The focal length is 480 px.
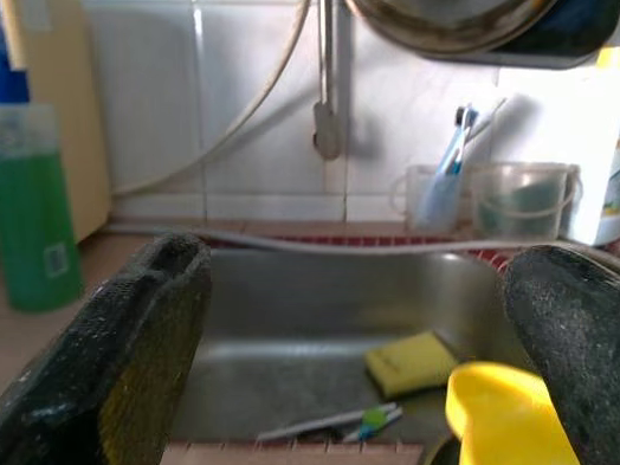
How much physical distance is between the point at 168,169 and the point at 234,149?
0.09 meters

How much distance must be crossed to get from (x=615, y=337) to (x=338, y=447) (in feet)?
0.77

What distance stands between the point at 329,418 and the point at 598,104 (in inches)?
18.30

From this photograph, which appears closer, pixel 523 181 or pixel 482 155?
pixel 523 181

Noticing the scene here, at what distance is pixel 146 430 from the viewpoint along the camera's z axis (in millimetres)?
72

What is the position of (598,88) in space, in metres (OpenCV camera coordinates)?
(0.331, -0.166, 0.527)

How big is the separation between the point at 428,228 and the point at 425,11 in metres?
0.25

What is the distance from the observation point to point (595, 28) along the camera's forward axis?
533 millimetres

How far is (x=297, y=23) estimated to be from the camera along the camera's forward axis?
504 mm

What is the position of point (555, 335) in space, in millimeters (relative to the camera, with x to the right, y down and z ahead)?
(44, 18, 83)

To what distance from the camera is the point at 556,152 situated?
0.59 meters

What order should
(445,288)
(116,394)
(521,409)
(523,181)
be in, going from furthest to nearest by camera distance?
(445,288), (523,181), (521,409), (116,394)

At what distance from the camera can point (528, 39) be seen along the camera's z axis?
21.33 inches

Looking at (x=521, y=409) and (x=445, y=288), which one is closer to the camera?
(x=521, y=409)

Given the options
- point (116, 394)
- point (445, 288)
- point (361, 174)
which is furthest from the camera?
point (361, 174)

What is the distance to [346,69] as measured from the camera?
1.954 feet

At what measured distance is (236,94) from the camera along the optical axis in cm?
60.7

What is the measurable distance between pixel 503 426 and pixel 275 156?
0.47 m

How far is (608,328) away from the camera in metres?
0.07

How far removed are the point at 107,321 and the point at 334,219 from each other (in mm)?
593

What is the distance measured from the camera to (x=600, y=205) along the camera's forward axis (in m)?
0.54

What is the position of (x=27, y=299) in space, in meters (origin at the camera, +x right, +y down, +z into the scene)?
(-0.241, 0.057, 0.416)
